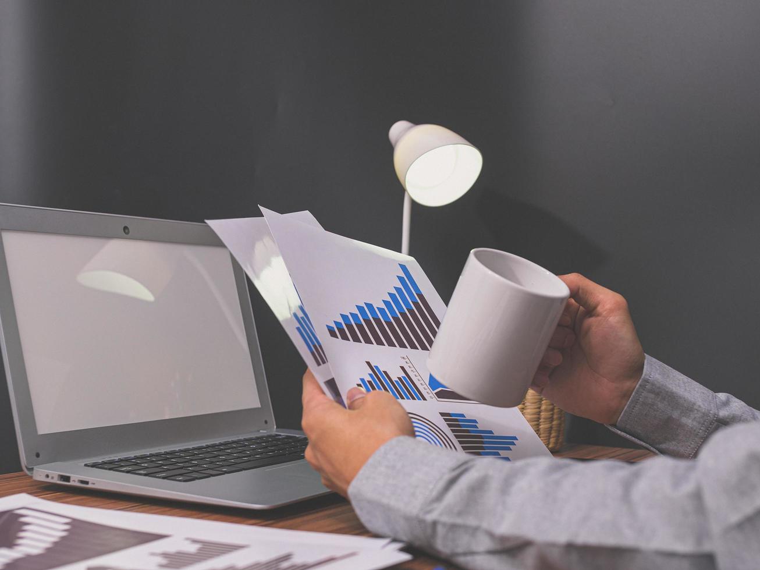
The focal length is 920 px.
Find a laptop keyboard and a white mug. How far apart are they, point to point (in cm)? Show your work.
Laptop keyboard: pixel (211, 458), depth ~ 80.8 cm
White mug: pixel (496, 327), depth ~ 68.8 cm
Gap in the image plane ~ 27.1 cm
Depth gap = 80.8 - 68.8 = 12.0 cm
Distance = sqrt(gap in the image plane**2 + depth gap**2) = sqrt(27.1**2 + 12.0**2) = 29.6 cm
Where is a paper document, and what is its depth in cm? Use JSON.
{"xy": [378, 332], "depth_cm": 77.6}
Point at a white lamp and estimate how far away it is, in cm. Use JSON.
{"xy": [430, 167], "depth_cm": 107.3}
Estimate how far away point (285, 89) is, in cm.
130.5
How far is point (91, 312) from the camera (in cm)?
88.0
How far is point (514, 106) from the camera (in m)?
1.126
